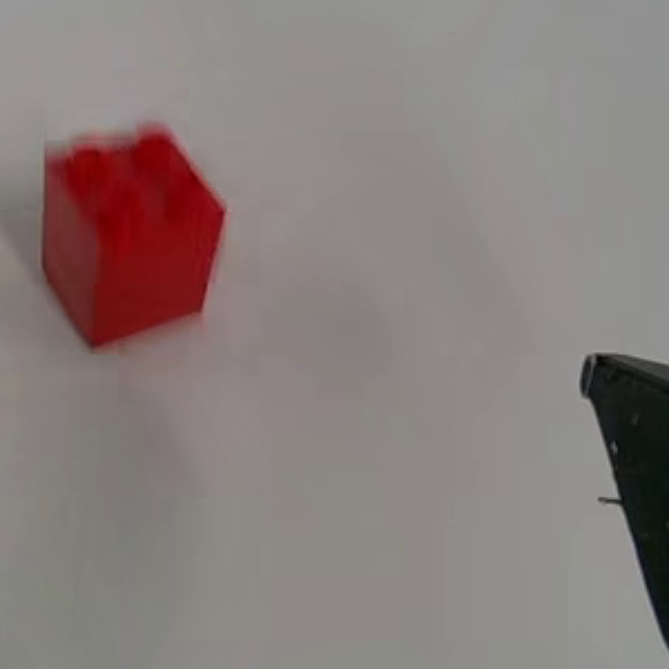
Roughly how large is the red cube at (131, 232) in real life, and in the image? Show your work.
Actual size: about 4.3 cm
Endpoints: (103, 138), (160, 326)
Size in pixels = sqrt((160 - 103)^2 + (326 - 138)^2) = 196 px
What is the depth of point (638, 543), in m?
0.093
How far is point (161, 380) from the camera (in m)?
0.191
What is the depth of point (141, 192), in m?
0.179
